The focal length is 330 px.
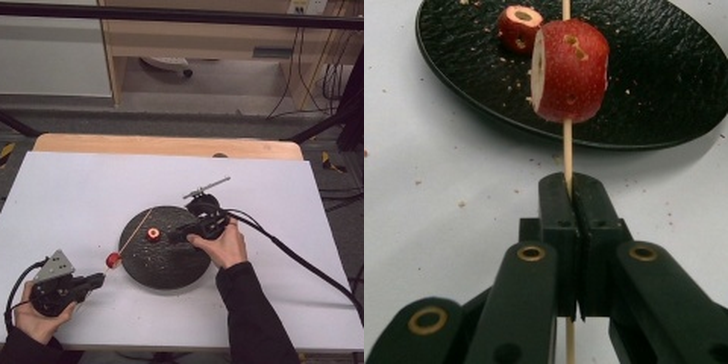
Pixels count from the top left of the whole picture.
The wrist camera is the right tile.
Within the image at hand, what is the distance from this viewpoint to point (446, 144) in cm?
17.0

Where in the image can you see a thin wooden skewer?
(567, 147)

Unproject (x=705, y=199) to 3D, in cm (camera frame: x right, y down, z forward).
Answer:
(8.6, 0.9, 18.0)

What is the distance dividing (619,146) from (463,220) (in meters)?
0.081

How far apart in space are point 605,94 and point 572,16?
0.094 metres

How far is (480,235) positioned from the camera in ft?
0.471

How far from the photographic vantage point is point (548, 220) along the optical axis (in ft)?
0.262

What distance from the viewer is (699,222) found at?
0.170 meters

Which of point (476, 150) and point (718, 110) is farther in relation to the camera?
point (718, 110)

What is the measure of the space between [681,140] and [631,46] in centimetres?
10.8

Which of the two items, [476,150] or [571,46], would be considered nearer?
[571,46]

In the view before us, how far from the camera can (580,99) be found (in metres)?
0.083

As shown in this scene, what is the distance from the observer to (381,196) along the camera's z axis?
146 millimetres

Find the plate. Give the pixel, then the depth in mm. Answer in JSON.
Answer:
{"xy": [669, 84], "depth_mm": 219}

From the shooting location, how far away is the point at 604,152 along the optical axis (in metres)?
0.187

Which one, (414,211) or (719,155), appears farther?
(719,155)

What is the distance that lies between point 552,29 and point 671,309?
2.65 inches

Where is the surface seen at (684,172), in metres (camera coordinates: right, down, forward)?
(0.079, -0.006, 0.189)

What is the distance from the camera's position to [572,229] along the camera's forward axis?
0.255ft
